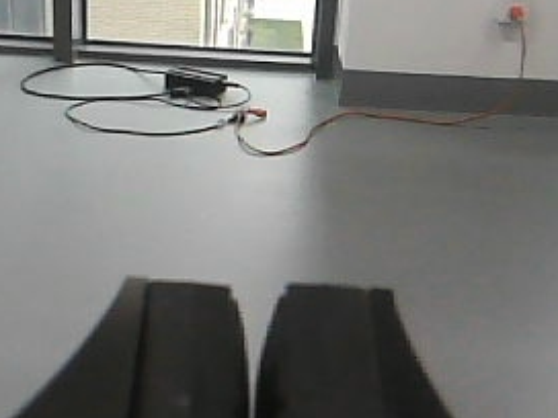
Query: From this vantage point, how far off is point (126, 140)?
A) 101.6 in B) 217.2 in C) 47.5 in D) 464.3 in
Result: A)
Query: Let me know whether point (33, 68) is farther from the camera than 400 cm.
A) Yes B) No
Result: B)
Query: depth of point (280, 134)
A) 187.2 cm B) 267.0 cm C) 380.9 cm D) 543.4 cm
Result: B)
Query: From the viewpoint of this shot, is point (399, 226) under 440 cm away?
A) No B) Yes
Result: B)
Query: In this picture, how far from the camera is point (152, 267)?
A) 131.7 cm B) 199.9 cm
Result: B)
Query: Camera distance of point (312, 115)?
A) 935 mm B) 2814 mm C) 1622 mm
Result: B)
